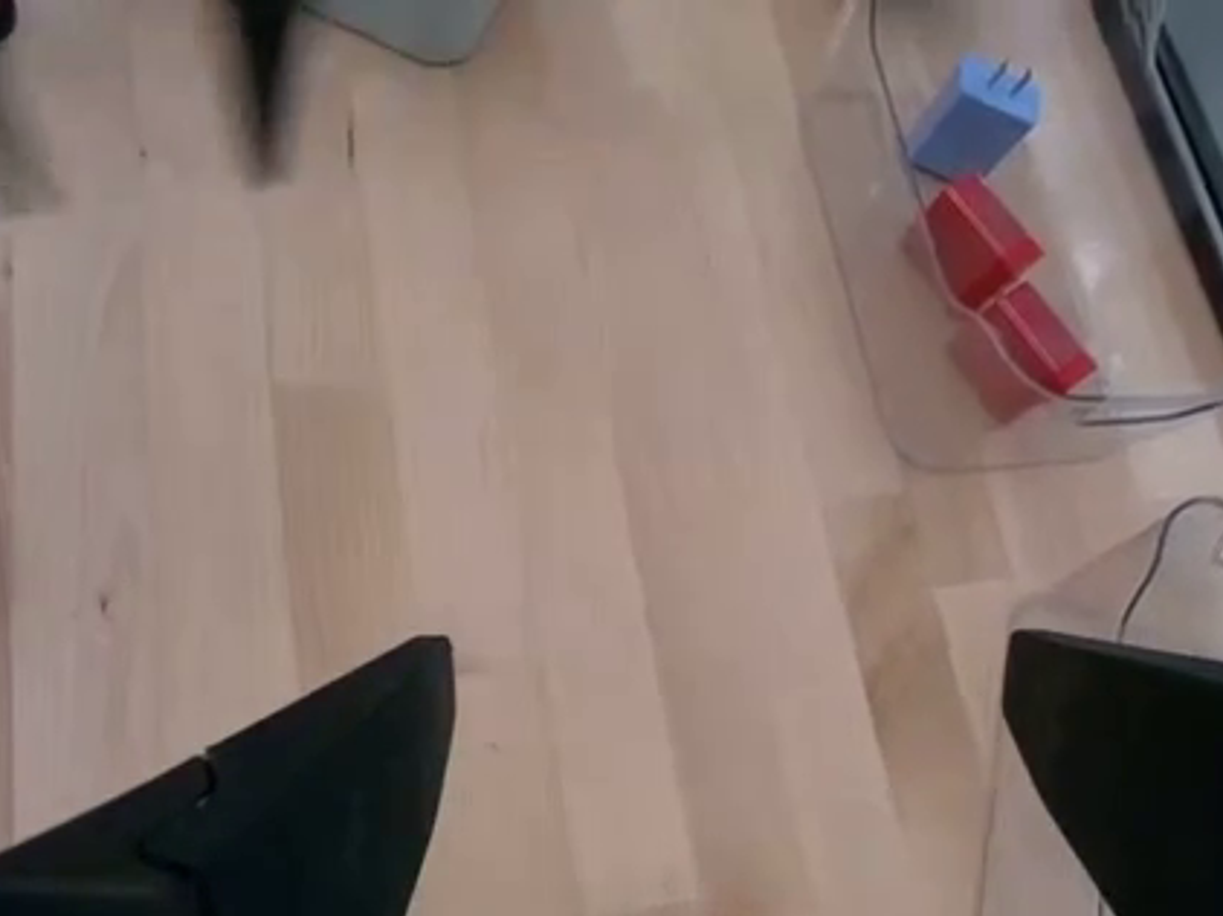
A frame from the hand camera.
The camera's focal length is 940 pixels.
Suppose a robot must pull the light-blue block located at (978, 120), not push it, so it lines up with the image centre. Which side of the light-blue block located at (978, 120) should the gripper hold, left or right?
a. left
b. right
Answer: a
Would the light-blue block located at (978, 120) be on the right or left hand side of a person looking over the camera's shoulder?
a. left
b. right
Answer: b
